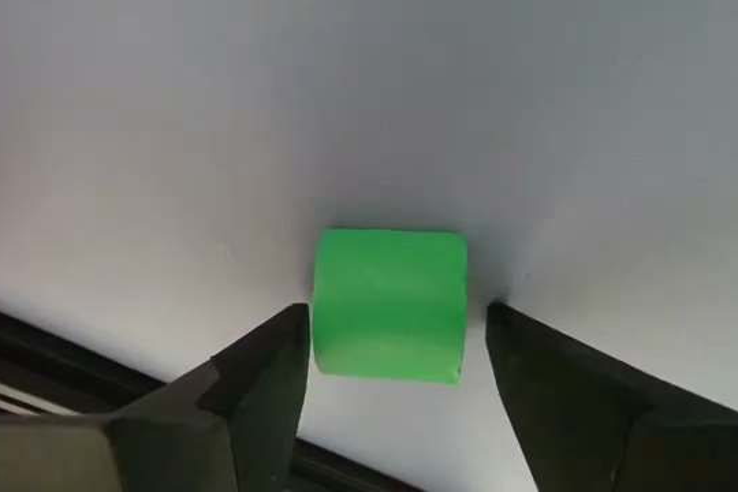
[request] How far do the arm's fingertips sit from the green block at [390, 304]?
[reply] About 0.023 metres.
